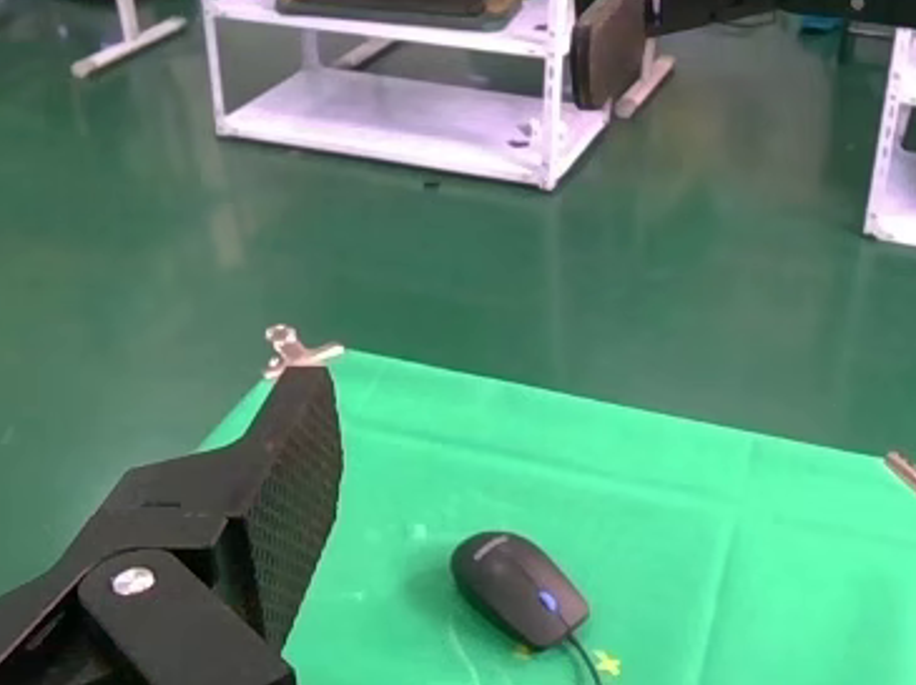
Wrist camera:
### Tell me how wide the mouse near (508, 575) is.
a: 10.7 cm
b: 3.7 cm
c: 7.5 cm
d: 5.2 cm
d

### Say the depth of the mouse near (508, 575).
a: 135.8 cm
b: 34.2 cm
c: 68.1 cm
d: 17.2 cm
c

### Looking at this picture, how long is the mouse near (508, 575)?
a: 8.8 cm
b: 5.5 cm
a

